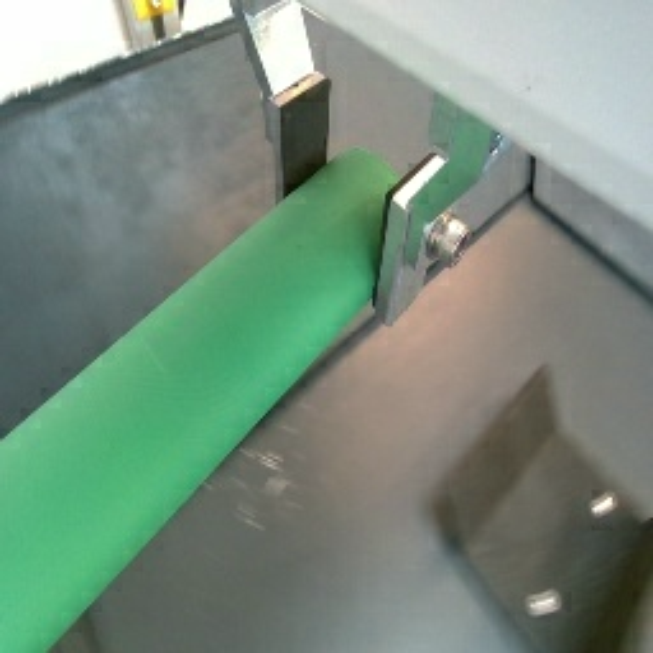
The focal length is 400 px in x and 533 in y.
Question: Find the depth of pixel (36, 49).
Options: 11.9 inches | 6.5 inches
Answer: 11.9 inches

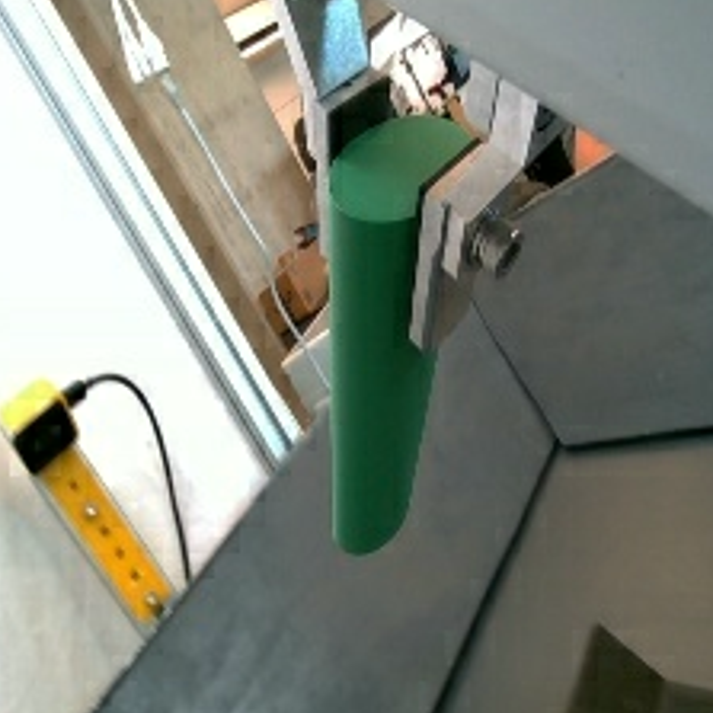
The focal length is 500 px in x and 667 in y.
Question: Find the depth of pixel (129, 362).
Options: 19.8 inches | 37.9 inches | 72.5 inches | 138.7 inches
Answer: 19.8 inches

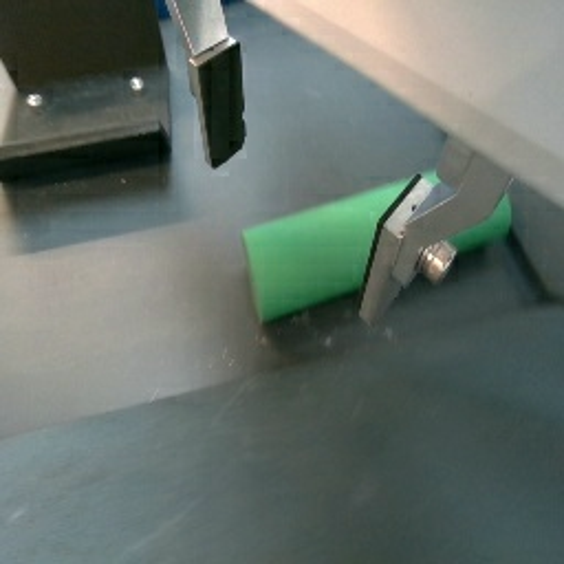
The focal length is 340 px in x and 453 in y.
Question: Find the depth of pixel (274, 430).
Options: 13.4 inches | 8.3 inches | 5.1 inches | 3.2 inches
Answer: 5.1 inches

